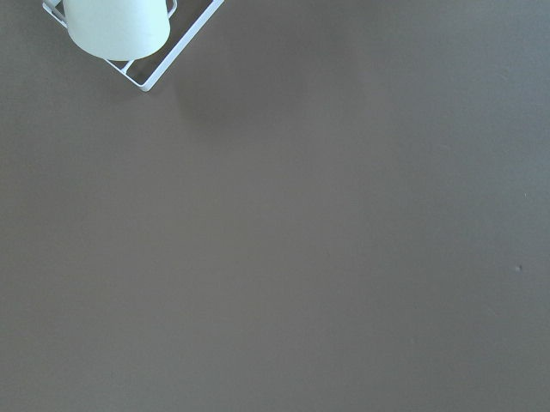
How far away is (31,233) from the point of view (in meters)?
0.378

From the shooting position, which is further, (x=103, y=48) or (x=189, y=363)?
(x=189, y=363)

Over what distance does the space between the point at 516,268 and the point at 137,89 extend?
1.316ft

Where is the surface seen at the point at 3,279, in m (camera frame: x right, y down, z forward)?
(-0.257, 0.067, 0.376)

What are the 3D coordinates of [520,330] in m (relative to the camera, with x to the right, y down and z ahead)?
(0.233, 0.117, 0.378)

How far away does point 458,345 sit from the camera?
378 mm

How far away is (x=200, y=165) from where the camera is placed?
15.03 inches

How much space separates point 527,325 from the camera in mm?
379

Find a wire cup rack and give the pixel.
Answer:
(170,59)

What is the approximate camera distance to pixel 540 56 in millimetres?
388

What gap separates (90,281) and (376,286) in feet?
0.887

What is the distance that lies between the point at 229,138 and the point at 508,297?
306 mm

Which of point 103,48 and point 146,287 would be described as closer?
point 103,48

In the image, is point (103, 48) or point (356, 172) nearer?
point (103, 48)

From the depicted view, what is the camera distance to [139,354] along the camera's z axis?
14.76 inches

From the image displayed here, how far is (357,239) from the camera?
38.0cm

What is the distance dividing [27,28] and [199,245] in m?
0.270

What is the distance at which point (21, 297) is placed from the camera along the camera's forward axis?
0.376 meters
